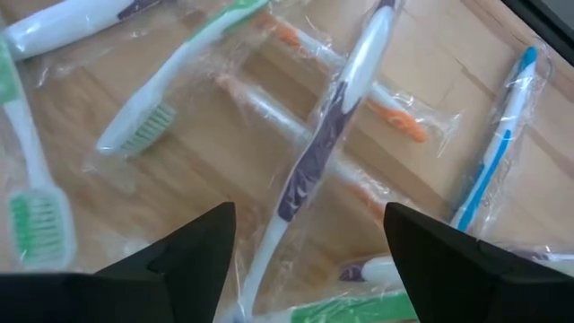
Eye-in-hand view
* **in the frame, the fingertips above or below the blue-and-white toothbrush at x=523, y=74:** below
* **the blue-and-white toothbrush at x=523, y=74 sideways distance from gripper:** right: 12.8 cm
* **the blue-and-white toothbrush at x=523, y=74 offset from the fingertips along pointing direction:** 8.1 cm
